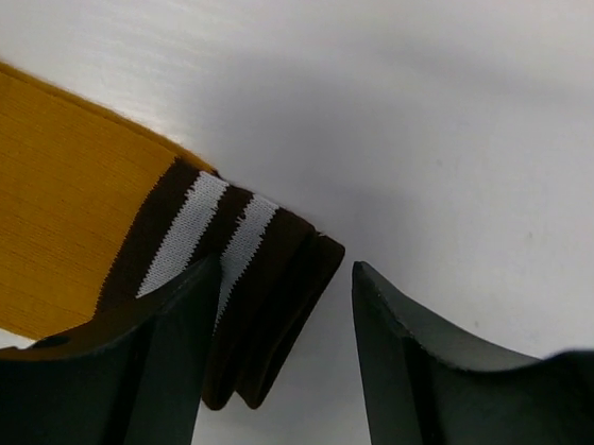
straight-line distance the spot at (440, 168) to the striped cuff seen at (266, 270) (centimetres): 7.8
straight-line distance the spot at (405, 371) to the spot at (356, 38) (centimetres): 11.8
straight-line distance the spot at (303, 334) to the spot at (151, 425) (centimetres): 9.0
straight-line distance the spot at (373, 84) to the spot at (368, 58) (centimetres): 0.9
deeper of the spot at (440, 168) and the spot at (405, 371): spot at (440, 168)
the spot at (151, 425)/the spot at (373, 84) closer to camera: spot at (151, 425)
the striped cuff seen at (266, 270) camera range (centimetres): 14.7
